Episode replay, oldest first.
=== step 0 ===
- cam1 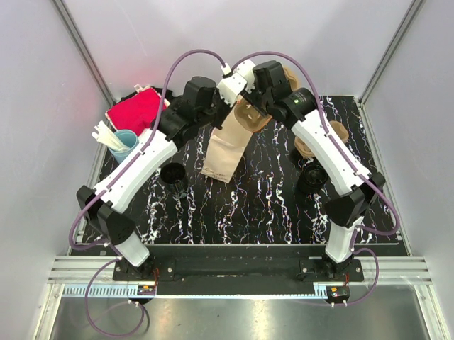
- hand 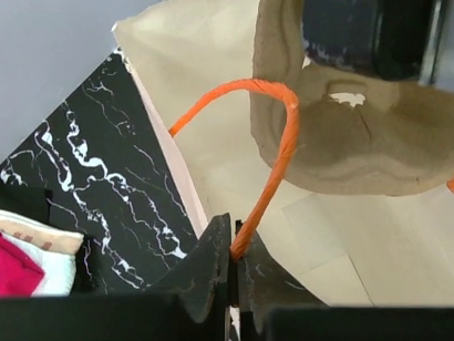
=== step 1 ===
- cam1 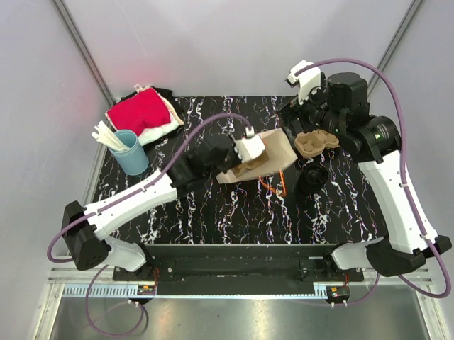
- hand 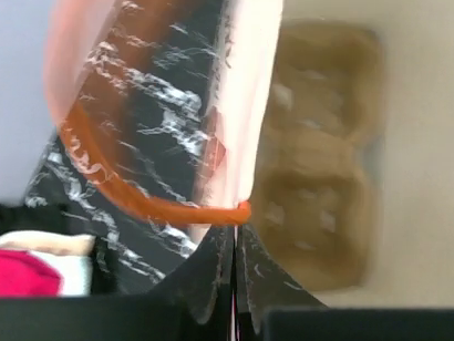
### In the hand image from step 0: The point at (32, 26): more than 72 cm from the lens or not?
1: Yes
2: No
2

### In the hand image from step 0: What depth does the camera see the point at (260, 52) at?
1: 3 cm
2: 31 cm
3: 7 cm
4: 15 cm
4

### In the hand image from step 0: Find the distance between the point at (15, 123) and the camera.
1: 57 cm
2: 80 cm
1

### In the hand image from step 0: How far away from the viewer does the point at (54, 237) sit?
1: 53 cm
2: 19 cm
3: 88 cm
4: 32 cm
1

